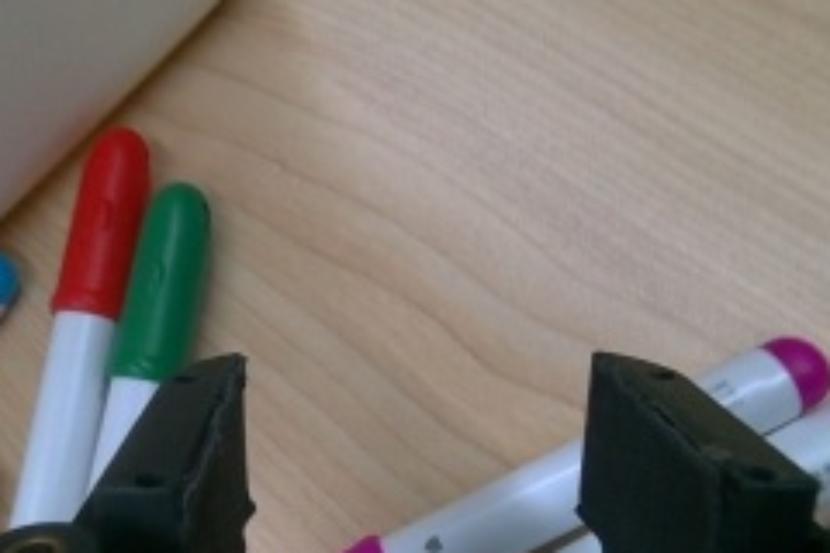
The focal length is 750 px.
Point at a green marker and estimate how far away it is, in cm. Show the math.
Position in the image: (157, 323)
Opposite edges: (120, 329), (191, 345)
Apparent size = √((191 - 120)² + (345 - 329)²) = 73 px
True size ≈ 1.5 cm
Depth = focal length · true size / apparent size = 750 · 1.5 / 73 = 15.4 cm
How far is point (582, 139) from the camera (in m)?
0.170
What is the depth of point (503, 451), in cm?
15.5
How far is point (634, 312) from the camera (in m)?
0.158
